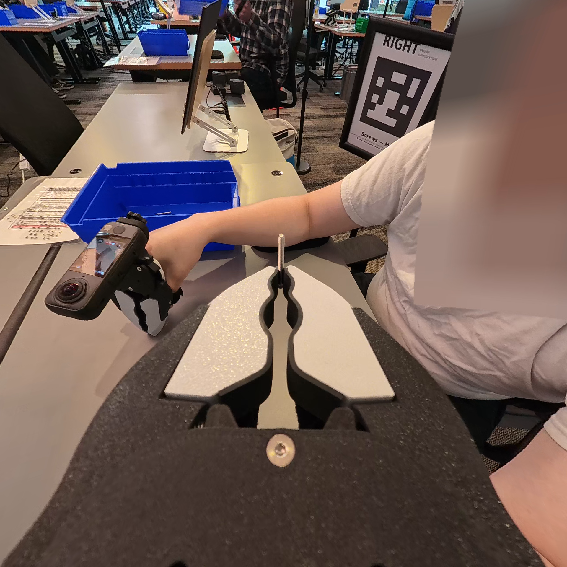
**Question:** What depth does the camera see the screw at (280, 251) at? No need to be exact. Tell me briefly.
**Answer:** 5 in from the camera.

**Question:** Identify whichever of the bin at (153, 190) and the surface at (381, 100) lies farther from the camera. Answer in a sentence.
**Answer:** The surface at (381, 100) is more distant.

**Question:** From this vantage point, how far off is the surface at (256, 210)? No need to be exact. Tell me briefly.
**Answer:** Close to 17 in.

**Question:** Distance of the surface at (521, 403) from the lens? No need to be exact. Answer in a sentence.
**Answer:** It's roughly 20 in from the lens.

